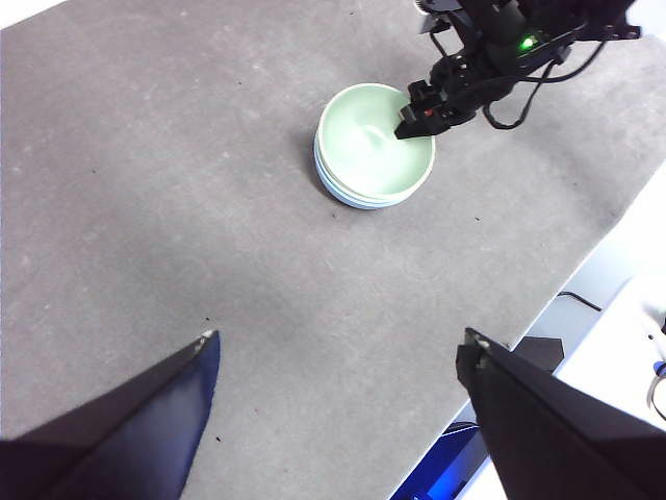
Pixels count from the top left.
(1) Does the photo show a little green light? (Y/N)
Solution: Y
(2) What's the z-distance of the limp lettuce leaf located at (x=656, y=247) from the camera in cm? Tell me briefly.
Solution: There isn't a limp lettuce leaf in this view.
